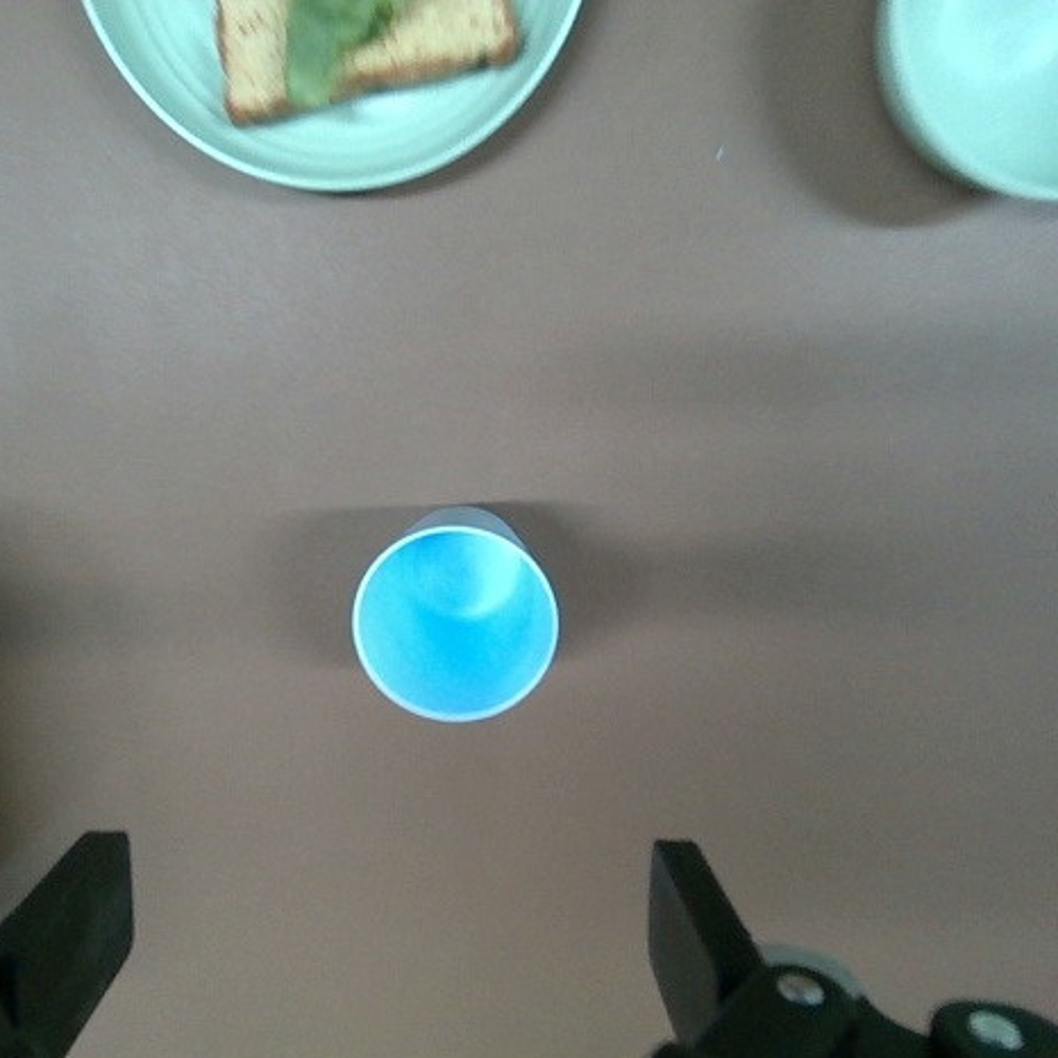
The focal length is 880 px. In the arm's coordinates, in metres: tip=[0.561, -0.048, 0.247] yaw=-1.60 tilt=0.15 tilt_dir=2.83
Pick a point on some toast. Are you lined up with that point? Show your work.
Toast: pixel (437, 39)
Going straight down, the gripper lands at: (448, 562)
Gap right in the image ~ 0.001 m
Gap up in the image ~ 0.211 m
Image right, in the arm's axes = (cos(yaw), sin(yaw)) = (cos(-1.60), sin(-1.60)) = (-0.029, -1.000)
Image up, in the arm's axes = (-sin(yaw), cos(yaw)) = (1.000, -0.029)
Move = gap right * image right + gap up * image up = 0.001 * (-0.029, -1.000) + 0.211 * (1.000, -0.029) = (0.211, -0.007) m
Goal = tip + move = (0.561, -0.048) + (0.211, -0.007) = (0.772, -0.055) m
Distance to move = sqrt(0.211**2 + (-0.007)**2) = 0.211 m
Lined up (within 0.02 m)? 0.211 >= 0.02, so no
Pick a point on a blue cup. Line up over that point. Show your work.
Blue cup: pixel (457, 623)
Going straight down, the gripper lands at: (448, 562)
Gap right in the image ~ 0.004 m
Gap up in the image ~ -0.029 m
Image right, in the arm's axes = (cos(yaw), sin(yaw)) = (cos(-1.60), sin(-1.60)) = (-0.029, -1.000)
Image up, in the arm's axes = (-sin(yaw), cos(yaw)) = (1.000, -0.029)
Move = gap right * image right + gap up * image up = 0.004 * (-0.029, -1.000) + (-0.029) * (1.000, -0.029) = (-0.029, -0.003) m
Goal = tip + move = (0.561, -0.048) + (-0.029, -0.003) = (0.532, -0.051) m
Distance to move = sqrt((-0.029)**2 + (-0.003)**2) = 0.029 m
Already lined up (within 0.02 m)? 0.029 >= 0.02, so no
